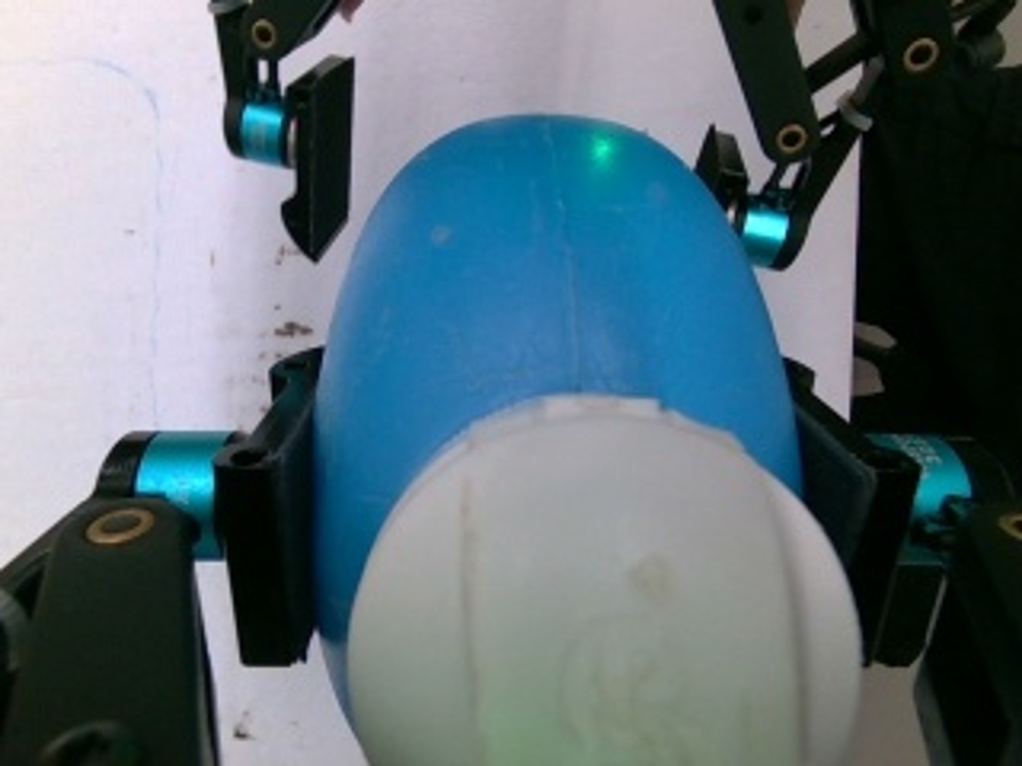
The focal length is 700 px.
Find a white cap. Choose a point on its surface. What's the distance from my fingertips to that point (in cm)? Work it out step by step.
Where the fingertips would meet: pixel (532, 429), depth ≈ 11.4 cm
White cap: pixel (602, 620), depth ≈ 5.3 cm
Forward = object depth − fingertip depth = 5.3 − 11.4 = -6.1 cm
Right of the fingertips ≈ 0.0 cm
Down from the fingertips ≈ 1.1 cm
Distance = √(forward² + right² + down²) = √((-6.1)² + 0.0² + 1.1²) = 6.2 cm
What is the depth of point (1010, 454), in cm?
39.0
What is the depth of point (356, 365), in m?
0.082
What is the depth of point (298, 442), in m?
0.085
